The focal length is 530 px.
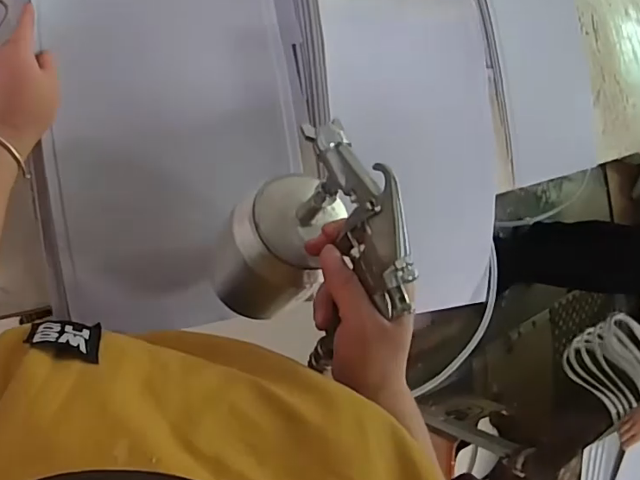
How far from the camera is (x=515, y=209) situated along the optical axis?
1746 mm

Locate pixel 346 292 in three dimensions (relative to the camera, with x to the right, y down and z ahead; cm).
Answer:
(1.9, 3.5, 36.1)

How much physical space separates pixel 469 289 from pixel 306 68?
37.4 centimetres

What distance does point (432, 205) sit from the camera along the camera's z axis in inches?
25.62

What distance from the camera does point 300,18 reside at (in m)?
0.574

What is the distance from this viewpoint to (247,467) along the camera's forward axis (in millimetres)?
228

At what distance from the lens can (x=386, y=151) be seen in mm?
598

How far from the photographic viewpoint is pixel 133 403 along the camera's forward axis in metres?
0.227

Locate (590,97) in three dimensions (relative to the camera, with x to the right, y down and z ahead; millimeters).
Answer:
(524, -248, 877)

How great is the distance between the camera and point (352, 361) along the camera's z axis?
1.166ft

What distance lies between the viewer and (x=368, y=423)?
280mm

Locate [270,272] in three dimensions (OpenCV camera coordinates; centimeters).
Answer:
(-4.0, 2.6, 42.6)

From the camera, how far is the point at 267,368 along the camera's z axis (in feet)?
1.002
